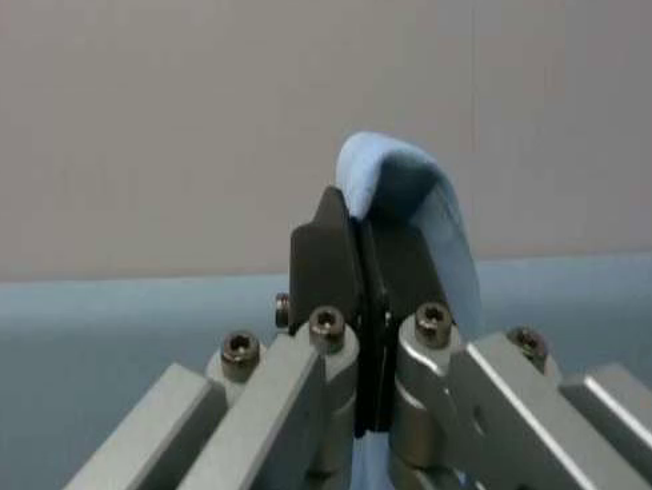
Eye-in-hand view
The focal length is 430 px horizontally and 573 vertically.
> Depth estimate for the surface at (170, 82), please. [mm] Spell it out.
seven hundred four millimetres
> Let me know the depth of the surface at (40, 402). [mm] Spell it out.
seven hundred thirty-four millimetres
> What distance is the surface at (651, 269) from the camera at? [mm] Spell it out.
six hundred eighty-two millimetres
